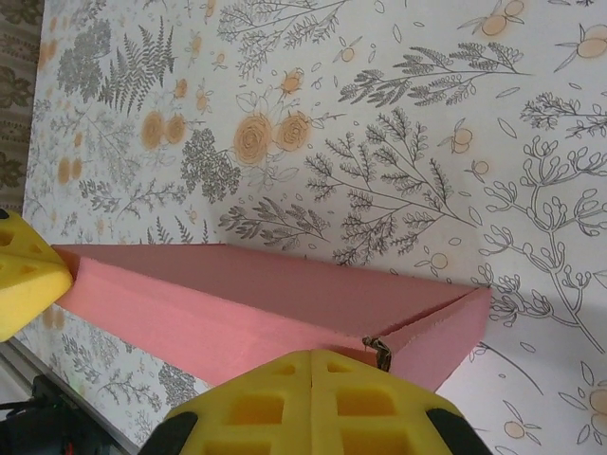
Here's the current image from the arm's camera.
How far back from the lens is the box located at (x=237, y=294)? roughly 13.0 cm
distance from camera to the spot at pixel (x=554, y=393)? roughly 17.2 cm
Of the spot at pixel (x=551, y=282) and the spot at pixel (x=350, y=108), which one is farther from the camera? the spot at pixel (x=350, y=108)
distance from the box located at (x=237, y=294) to the spot at pixel (x=350, y=108)? roughly 16.3 cm
